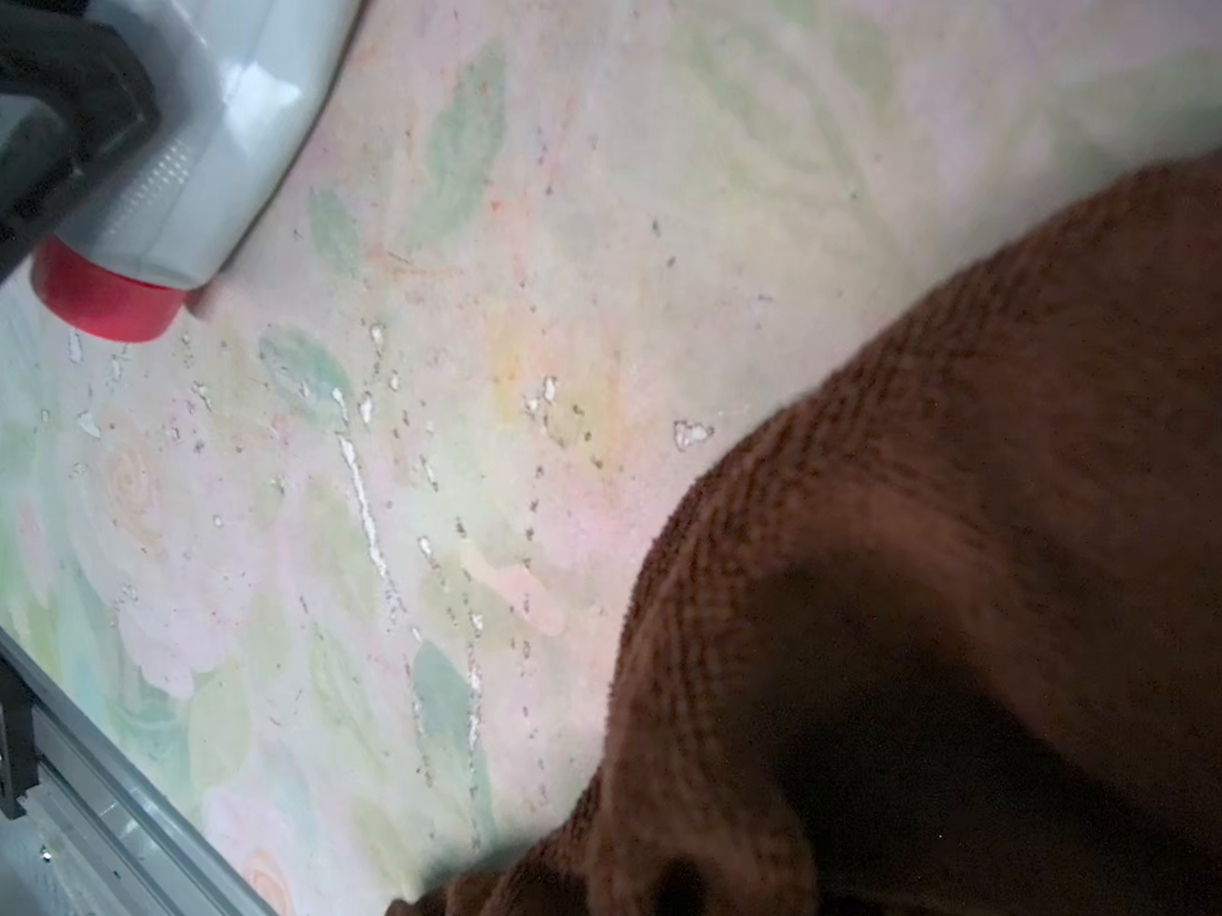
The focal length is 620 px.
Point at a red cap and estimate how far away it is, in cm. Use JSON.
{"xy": [103, 301], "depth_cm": 14.3}
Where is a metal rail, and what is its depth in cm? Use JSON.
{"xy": [93, 845], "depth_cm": 27.9}
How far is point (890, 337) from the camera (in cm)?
8.0
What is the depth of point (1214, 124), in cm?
6.7
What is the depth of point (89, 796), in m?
0.271
